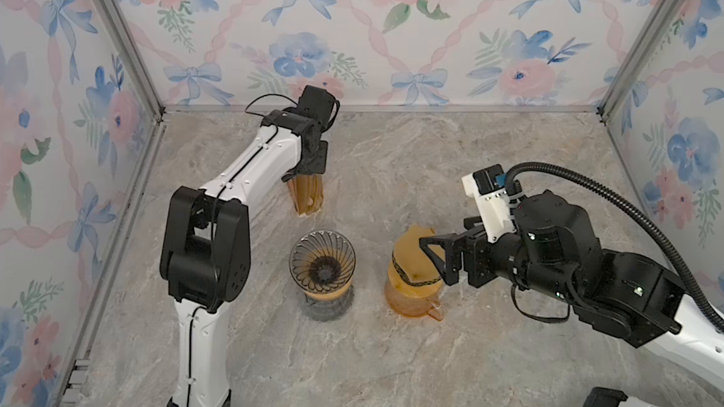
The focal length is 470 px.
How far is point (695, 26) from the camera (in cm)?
97.8
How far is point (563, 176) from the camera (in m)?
0.469
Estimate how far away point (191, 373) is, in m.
0.615
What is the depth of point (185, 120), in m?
1.228
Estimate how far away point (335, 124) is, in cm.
122.4
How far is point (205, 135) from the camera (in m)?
1.196
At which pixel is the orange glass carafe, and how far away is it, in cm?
(416, 306), 90.0 cm
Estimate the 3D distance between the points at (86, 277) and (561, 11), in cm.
117.6
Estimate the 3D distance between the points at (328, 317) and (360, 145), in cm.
45.1
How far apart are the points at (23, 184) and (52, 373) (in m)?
0.357
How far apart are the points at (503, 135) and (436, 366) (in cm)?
60.9
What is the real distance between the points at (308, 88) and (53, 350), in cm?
66.5
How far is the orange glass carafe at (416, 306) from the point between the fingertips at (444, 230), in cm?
27.4
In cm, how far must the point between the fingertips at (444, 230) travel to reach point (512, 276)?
13.9
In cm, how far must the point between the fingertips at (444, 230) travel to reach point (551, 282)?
18.9
